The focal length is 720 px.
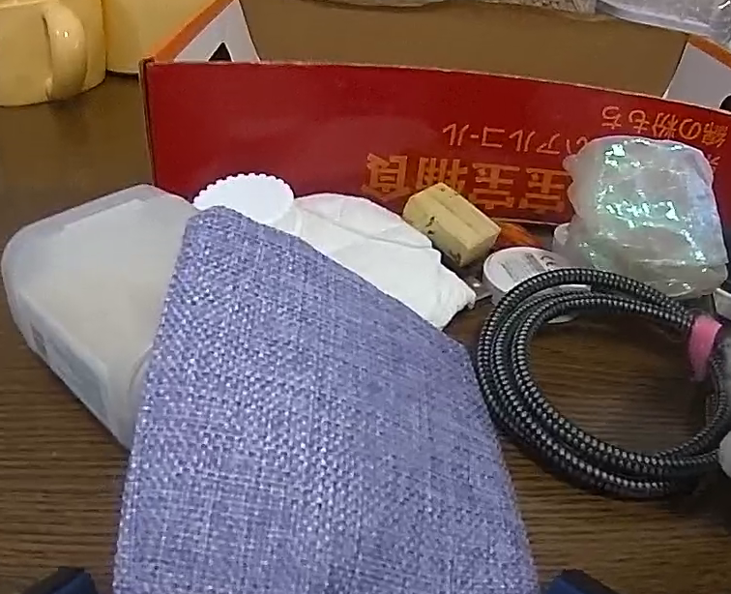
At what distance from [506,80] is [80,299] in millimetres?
178

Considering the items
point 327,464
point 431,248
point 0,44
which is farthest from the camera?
point 0,44

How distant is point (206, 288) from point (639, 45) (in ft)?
1.437

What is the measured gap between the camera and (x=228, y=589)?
0.129 m

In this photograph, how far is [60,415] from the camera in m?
0.196

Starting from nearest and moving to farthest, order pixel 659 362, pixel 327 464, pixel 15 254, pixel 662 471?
1. pixel 327 464
2. pixel 662 471
3. pixel 15 254
4. pixel 659 362

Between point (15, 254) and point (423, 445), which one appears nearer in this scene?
point (423, 445)

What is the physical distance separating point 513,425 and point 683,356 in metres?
0.085

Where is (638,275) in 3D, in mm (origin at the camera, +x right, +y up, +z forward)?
(94, 10, 238)

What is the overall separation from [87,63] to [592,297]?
15.79 inches

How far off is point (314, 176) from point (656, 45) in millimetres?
335

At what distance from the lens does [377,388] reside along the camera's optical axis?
17.1 cm

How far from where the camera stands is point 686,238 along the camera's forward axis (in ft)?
0.746

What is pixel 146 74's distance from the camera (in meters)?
0.264

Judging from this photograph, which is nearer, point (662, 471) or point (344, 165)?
point (662, 471)

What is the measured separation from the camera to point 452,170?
29.2cm

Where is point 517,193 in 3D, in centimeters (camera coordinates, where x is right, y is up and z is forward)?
(6.4, 4.4, 29.8)

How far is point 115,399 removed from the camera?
0.165m

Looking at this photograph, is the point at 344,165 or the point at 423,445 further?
the point at 344,165

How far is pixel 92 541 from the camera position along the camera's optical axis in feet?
0.519

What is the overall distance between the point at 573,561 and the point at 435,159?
0.575ft

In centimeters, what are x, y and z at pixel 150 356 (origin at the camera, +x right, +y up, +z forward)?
(-4.8, -1.3, 15.7)

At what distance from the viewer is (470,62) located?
1.612 ft
